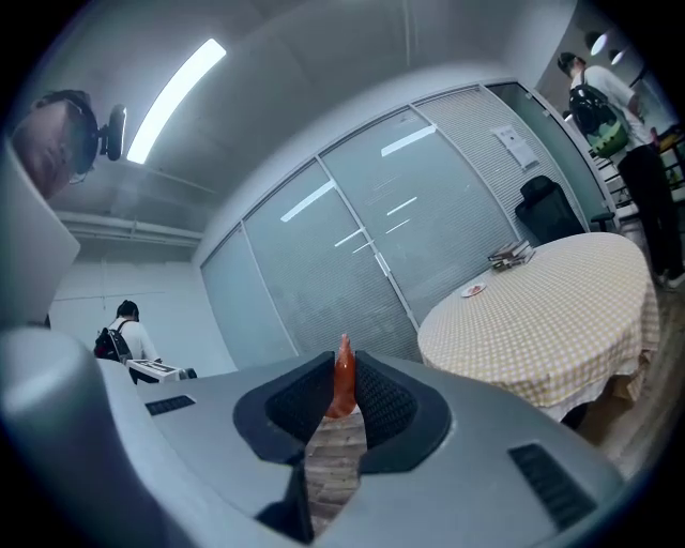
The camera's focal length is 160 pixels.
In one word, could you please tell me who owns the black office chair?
I can't tell who owns the chair from the photo.
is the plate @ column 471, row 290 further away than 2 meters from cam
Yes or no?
No
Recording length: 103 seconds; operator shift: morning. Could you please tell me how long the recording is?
103 seconds
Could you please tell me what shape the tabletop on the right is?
Round or oval
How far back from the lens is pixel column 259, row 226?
1.58 meters
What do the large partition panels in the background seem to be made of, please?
They seem to be made of glass.
